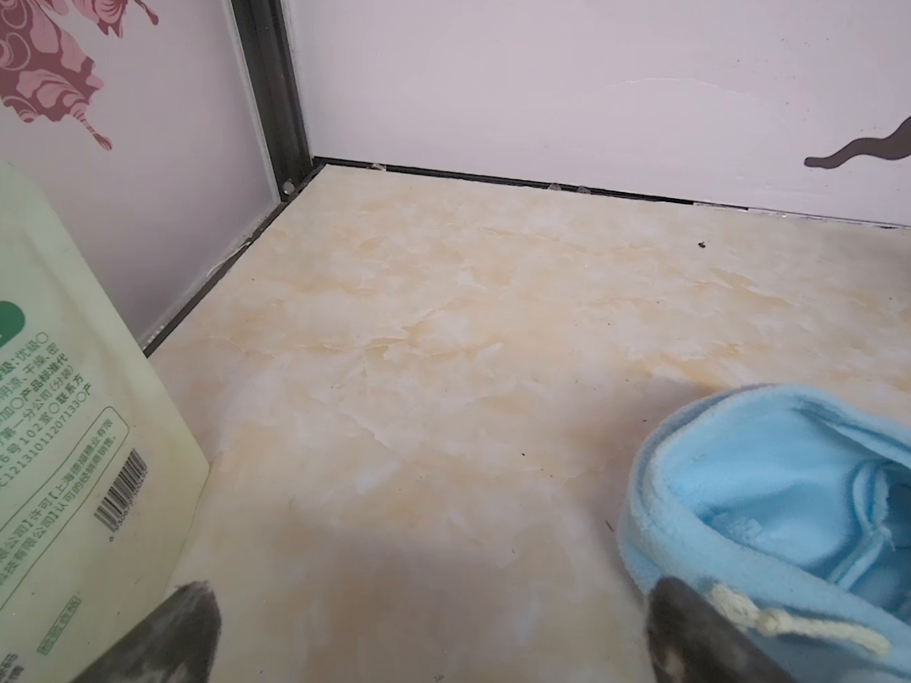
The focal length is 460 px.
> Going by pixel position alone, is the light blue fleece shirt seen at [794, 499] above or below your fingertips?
The light blue fleece shirt seen at [794, 499] appears above the fingertips in the picture.
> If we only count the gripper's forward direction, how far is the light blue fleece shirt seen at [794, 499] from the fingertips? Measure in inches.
That'd be 3.2 inches.
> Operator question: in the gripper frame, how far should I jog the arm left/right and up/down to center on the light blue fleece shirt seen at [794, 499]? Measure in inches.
It's 6.2 inches to the right and 2.1 inches down in the gripper's frame.
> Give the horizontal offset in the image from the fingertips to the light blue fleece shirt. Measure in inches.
Estimate: 6.2 inches to the right.
